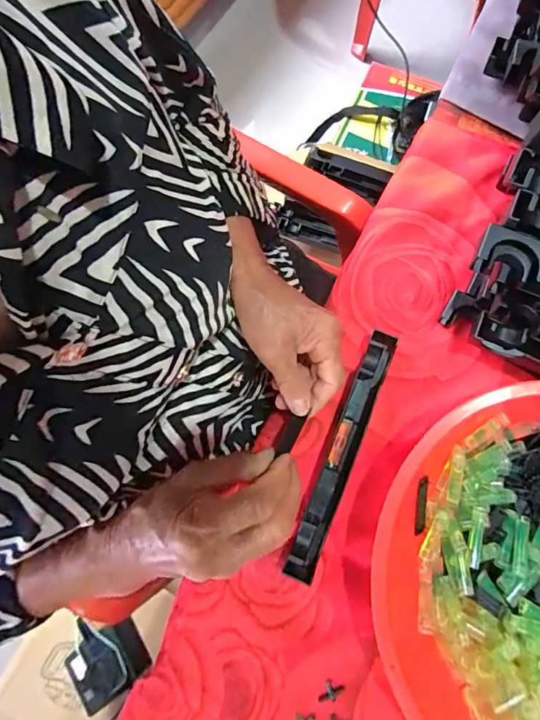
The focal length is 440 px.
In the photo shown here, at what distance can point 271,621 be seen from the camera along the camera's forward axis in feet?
1.309

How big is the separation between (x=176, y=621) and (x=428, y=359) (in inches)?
11.66

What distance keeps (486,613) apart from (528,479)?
0.318 feet

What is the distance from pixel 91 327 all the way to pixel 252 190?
198 millimetres

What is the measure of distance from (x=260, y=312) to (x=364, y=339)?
123 millimetres

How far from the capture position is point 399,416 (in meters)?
0.386

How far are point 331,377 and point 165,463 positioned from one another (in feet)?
0.495

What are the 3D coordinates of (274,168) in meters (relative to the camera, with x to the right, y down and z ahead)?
(0.006, -0.213, 0.453)

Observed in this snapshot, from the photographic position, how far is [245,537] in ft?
0.984

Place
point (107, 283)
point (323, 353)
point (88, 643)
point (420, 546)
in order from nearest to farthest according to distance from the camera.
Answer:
point (107, 283), point (323, 353), point (420, 546), point (88, 643)

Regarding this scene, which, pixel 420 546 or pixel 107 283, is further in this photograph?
pixel 420 546

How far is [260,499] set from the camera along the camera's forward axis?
29.1 cm

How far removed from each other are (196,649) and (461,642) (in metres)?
0.207

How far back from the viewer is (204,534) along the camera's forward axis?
29.0cm

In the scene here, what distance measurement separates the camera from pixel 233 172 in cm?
34.9

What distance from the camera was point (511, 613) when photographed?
32.9 centimetres

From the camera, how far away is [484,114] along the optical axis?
1.268 ft

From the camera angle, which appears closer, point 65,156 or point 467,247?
point 65,156

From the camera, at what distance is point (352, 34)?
100.1 centimetres

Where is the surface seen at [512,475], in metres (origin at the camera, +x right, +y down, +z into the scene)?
(0.188, 0.084, 0.333)

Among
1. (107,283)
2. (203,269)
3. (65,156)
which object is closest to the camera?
(65,156)

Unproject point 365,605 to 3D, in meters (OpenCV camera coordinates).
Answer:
(0.080, 0.182, 0.380)

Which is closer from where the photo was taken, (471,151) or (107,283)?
(107,283)
